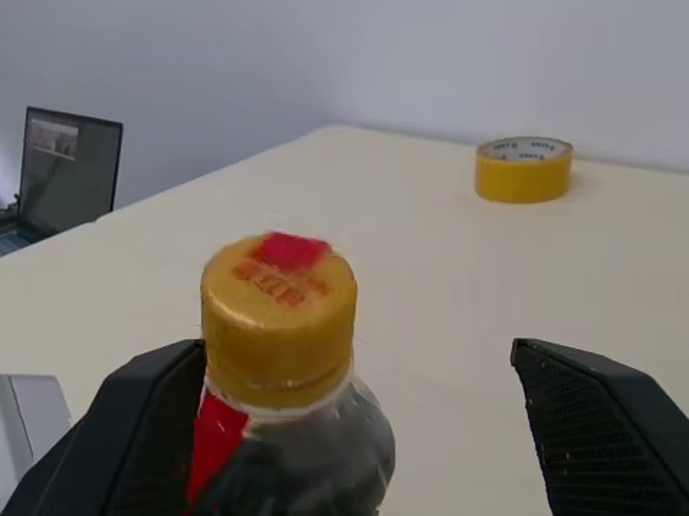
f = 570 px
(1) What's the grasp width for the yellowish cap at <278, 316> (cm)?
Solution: 2.5cm
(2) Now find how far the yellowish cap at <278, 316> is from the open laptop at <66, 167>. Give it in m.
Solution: 0.941m
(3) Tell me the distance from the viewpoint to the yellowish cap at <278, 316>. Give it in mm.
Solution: 92mm
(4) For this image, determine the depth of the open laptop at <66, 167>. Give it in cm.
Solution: 92.3cm
